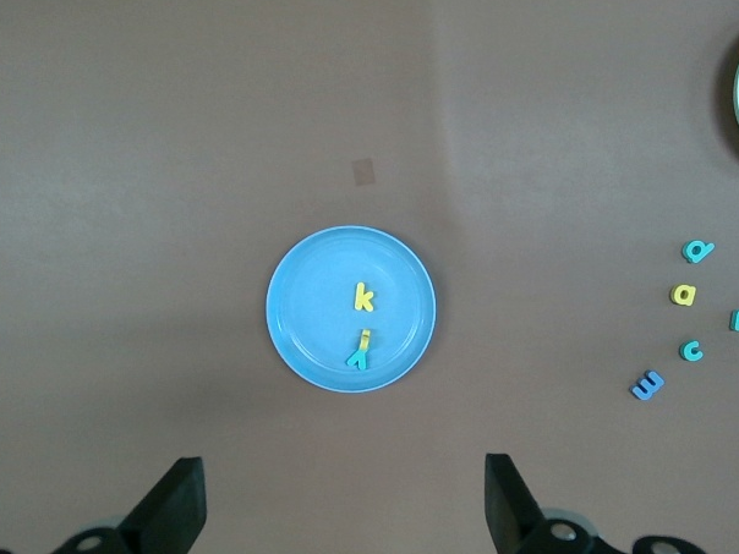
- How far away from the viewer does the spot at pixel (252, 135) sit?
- Roughly 56.2 cm
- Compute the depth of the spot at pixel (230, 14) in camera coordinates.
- Roughly 55.0 cm
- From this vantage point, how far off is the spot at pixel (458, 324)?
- Roughly 58.0 cm
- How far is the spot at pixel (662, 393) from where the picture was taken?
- Roughly 58.6 cm
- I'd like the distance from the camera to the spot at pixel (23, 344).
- Roughly 58.4 cm
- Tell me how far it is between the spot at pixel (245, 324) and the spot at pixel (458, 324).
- Roughly 26.0 cm
